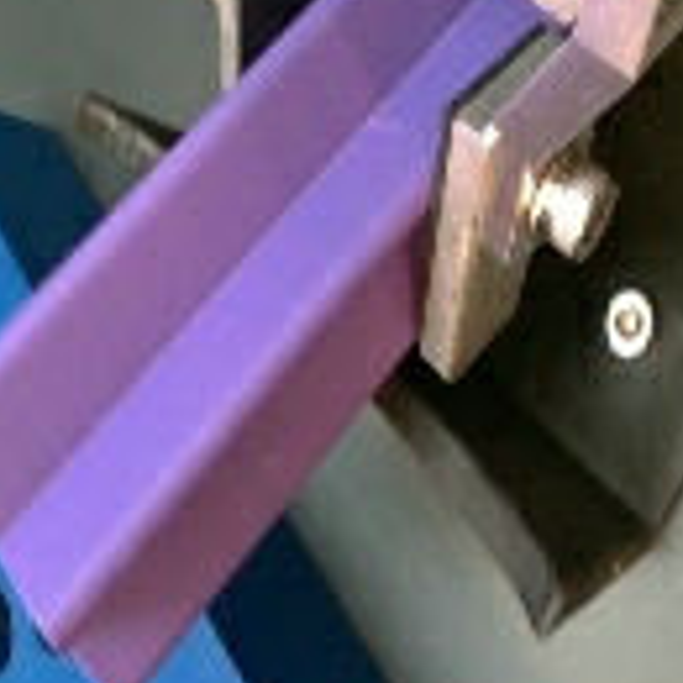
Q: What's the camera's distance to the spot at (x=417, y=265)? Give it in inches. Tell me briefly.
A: The spot at (x=417, y=265) lies at roughly 5.4 in from the camera.
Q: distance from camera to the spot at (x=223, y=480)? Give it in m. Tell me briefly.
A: Seen from the camera, the spot at (x=223, y=480) lies at a depth of 0.121 m.
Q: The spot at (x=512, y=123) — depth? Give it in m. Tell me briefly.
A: From where the picture was taken, the spot at (x=512, y=123) is about 0.114 m away.
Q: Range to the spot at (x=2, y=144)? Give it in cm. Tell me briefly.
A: From the lens, the spot at (x=2, y=144) is about 25.2 cm away.
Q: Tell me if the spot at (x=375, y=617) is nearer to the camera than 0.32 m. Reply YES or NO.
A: YES.
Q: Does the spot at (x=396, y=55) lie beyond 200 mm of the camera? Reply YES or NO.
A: NO.
